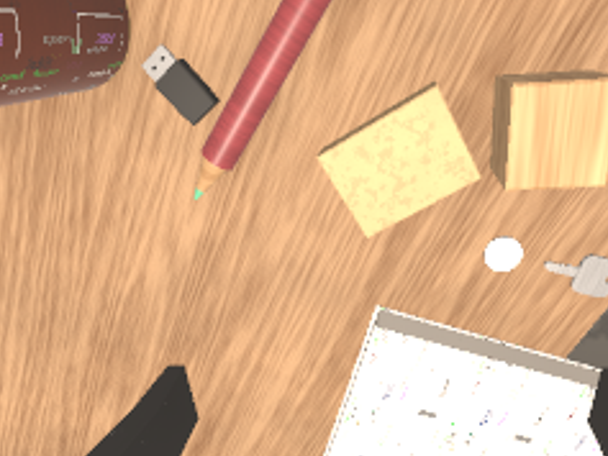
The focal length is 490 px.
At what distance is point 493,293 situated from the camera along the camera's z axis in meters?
0.258

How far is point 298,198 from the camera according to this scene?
0.856 feet

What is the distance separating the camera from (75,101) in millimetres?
266

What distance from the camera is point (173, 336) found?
0.307 meters

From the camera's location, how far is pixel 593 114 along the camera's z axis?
0.181 meters

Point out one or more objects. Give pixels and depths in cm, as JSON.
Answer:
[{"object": "plug", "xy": [180, 85], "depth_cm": 24.4}, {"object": "box", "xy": [398, 162], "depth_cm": 22.4}, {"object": "coin", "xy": [504, 254], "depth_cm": 24.7}, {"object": "marker", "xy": [280, 44], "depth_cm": 22.1}, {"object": "key", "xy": [591, 275], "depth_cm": 24.1}, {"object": "cube", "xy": [555, 129], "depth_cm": 18.6}]

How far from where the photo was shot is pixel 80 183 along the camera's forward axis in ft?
0.923
